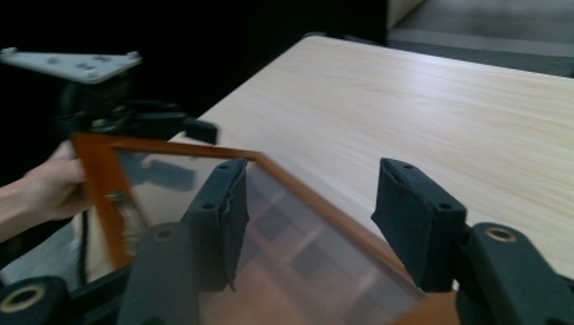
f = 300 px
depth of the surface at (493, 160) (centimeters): 32.0
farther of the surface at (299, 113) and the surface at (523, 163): surface at (299, 113)
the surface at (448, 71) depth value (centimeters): 43.9
